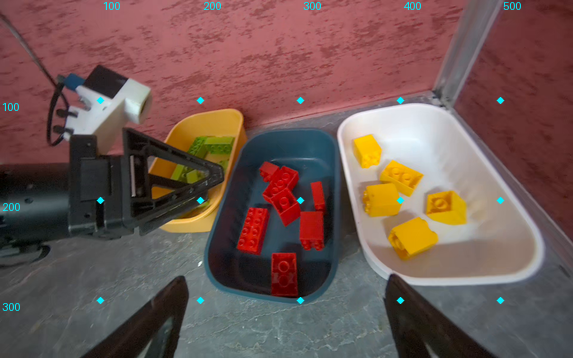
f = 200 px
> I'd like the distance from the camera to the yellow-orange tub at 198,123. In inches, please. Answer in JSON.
{"answer_in": 17.9}
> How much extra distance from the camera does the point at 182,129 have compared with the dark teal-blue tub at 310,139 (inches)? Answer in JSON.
{"answer_in": 3.7}
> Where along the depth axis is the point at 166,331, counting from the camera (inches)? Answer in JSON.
{"answer_in": 3.2}
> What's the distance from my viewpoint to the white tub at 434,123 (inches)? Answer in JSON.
{"answer_in": 12.4}
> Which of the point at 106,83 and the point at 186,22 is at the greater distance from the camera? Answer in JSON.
{"answer": "point at 186,22"}
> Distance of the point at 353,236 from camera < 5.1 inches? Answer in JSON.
{"answer": false}
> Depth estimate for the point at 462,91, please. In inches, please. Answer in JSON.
{"answer_in": 16.5}
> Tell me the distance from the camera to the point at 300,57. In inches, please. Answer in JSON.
{"answer_in": 15.4}
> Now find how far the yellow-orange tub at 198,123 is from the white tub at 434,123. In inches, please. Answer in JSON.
{"answer_in": 17.8}
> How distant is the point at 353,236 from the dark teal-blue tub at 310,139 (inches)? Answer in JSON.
{"answer_in": 6.4}
